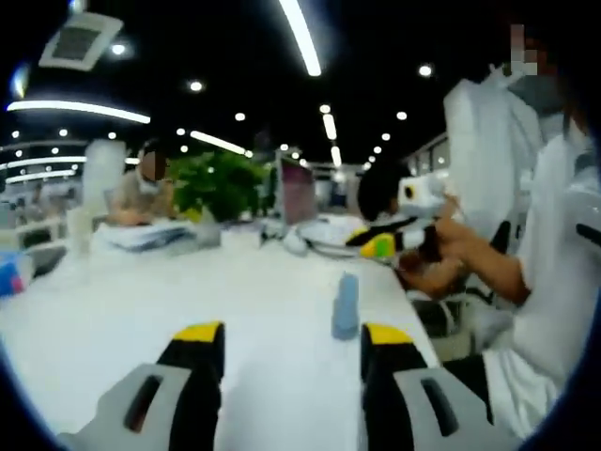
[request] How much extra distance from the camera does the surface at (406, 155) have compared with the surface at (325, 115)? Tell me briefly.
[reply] Roughly 61 inches farther from the camera.
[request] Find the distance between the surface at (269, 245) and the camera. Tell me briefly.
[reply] The camera is 21 inches from the surface at (269, 245).
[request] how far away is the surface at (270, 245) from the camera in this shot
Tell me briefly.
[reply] Somewhere near 21 inches.
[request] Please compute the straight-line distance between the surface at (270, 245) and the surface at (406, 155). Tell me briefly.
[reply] Looks like 248 inches.
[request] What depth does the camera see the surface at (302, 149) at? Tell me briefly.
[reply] Approximately 212 inches.
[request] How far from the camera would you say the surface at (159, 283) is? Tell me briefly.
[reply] About 10 inches from the camera.
